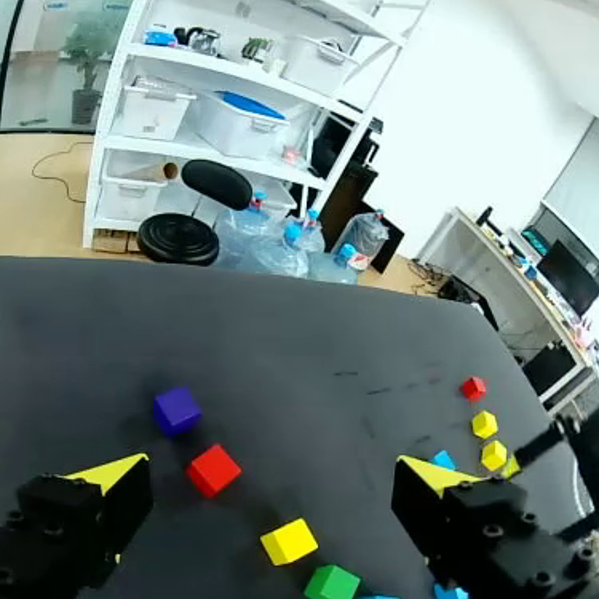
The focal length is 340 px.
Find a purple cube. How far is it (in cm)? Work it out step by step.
Location: (179, 414)
Endpoints: (166, 391), (185, 430)
Apparent size = sqrt((185 - 166)^2 + (430 - 391)^2) = 43 px
Physical size: about 3.7 cm
Distance from the camera = focal length * physical size / apparent size = 340 * 3.7 / 43 = 29.3 cm
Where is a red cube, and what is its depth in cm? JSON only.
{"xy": [214, 470], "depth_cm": 24.8}
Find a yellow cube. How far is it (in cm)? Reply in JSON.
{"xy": [289, 542], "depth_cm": 22.8}
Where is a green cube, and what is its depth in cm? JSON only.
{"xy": [331, 587], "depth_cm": 21.1}
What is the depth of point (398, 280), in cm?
242.9
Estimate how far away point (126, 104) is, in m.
0.98
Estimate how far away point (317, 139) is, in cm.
170.4
